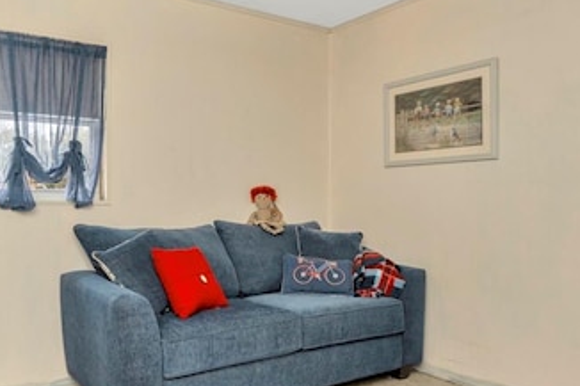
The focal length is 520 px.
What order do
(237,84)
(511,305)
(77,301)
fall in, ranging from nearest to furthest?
(77,301) → (511,305) → (237,84)

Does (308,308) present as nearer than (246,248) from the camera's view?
Yes

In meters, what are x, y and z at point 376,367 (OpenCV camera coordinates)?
(0.49, 1.04, 3.15)

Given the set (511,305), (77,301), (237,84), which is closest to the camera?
(77,301)

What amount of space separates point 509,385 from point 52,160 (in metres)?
2.90

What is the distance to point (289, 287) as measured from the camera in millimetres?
3403

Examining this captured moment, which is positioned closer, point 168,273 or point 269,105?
point 168,273

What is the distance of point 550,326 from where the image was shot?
296 cm

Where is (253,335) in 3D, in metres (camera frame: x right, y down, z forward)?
(-0.20, 0.72, 2.61)

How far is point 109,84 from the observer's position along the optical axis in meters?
3.16

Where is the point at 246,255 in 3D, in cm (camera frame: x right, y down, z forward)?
(-30, 41, 341)

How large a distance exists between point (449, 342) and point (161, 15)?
2.79 metres

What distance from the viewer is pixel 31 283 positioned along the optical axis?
279cm

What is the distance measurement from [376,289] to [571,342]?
40.8 inches

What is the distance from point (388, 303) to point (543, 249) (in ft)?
2.84

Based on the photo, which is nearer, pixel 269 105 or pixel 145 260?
pixel 145 260

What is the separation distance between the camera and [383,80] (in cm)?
392

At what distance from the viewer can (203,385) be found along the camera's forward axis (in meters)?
2.44

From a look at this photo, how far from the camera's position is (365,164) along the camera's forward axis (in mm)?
4020

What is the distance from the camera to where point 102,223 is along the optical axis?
3.09 meters

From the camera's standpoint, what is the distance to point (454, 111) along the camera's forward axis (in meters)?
3.46

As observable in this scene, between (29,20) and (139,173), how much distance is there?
108 centimetres

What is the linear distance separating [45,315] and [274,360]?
134cm
